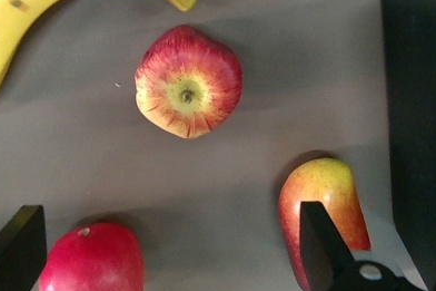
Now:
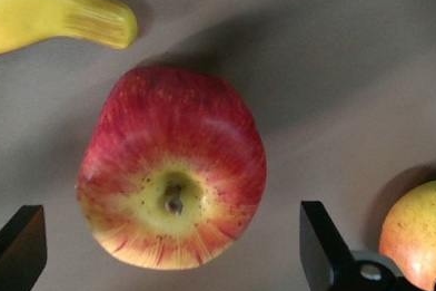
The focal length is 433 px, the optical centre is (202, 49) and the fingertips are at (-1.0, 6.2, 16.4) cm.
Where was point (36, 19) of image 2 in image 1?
out of view
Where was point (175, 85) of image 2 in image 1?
[207, 39]
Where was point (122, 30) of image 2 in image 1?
[188, 1]
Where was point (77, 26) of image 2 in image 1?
out of view
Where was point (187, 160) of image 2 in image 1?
[204, 75]
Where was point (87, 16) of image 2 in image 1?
out of view
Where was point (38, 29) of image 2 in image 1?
out of view
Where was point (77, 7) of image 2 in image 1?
out of view
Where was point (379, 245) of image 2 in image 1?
[282, 186]
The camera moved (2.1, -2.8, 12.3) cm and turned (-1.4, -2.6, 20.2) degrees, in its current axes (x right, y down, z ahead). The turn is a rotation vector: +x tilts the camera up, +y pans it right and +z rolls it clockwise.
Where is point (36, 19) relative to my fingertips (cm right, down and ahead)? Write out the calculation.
Match in image 1: out of view, so can't triangulate
Depth ≈ 14.8 cm
Right of the camera = (x - centre x) · depth / focal length = (36 - 202) · 14.8 / 433 = -5.7 cm
Down from the camera = (y - centre y) · depth / focal length = (19 - 49) · 14.8 / 433 = -1.0 cm
From the fingertips = (right, down, depth) - fingertips = (-5.7, -1.0, 14.8) - (-1.0, 6.2, 16.4) = (-4.7, -7.2, -1.6) cm
Between the fingers? no
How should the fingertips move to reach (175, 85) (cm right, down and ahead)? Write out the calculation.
Match in image 1: (207, 39)
Lens distortion: small
With the camera's turn undone = (207, 39) rotated by (1.4, 2.6, -20.2) degrees = (221, 24)
Disparity in y = 24 - 85 = -61 px
Pixels from centre = 24 - 49 = -25 px
Depth = (focal length · move down - pixels from centre · move ahead) / disparity = (433 · (-2.8) - (-25) · 12.3) / (-61) = (-1212.4 - (-307.5)) / (-61) = -904.9 / (-61) = 14.8 cm
Right of the camera = (x - centre x) · depth / focal length = (175 - 202) · 14.8 / 433 = -0.9 cm
Down from the camera = (y - centre y) · depth / focal length = (85 - 49) · 14.8 / 433 = 1.2 cm
From the fingertips = (right, down, depth) - fingertips = (-0.9, 1.2, 14.8) - (-1.0, 6.2, 16.4) = (0.1, -5.0, -1.6) cm
Between the fingers? no
